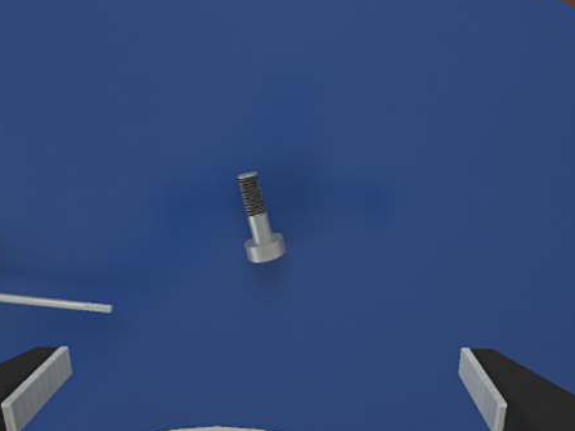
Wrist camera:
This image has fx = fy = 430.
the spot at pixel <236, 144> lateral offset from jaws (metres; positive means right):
-0.016
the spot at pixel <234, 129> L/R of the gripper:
left
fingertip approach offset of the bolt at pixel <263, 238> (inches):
2.2
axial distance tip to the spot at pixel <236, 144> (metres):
0.066
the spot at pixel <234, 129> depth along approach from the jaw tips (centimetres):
6.6
